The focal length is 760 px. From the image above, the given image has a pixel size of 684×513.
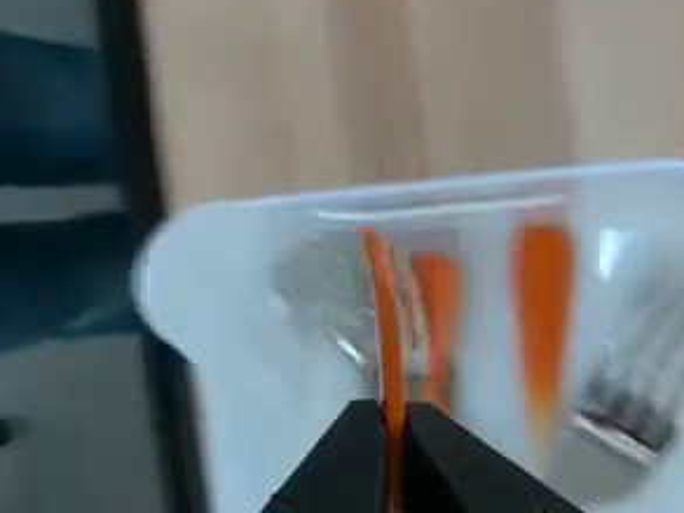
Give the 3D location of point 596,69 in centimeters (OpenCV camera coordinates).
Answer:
(7.0, -5.1, 21.6)

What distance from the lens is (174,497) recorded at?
0.272m

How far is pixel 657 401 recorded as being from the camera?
0.206m

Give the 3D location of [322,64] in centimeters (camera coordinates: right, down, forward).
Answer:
(-0.7, -6.1, 24.9)

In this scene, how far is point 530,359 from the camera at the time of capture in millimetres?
215

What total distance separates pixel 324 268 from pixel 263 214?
0.046 metres

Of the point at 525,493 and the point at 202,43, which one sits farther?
the point at 202,43

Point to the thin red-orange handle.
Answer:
[385,373]

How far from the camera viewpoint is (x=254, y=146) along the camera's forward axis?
25.9 centimetres

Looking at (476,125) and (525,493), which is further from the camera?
(476,125)

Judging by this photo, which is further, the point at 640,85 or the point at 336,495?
the point at 640,85

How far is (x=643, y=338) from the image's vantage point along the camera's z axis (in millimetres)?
207

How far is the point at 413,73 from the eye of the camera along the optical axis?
9.32 inches

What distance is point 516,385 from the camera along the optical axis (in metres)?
0.217

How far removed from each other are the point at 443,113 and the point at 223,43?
0.268 feet

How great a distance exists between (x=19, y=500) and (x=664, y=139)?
145.7 cm

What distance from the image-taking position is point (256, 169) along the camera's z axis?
259 mm

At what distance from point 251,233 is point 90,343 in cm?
122.3
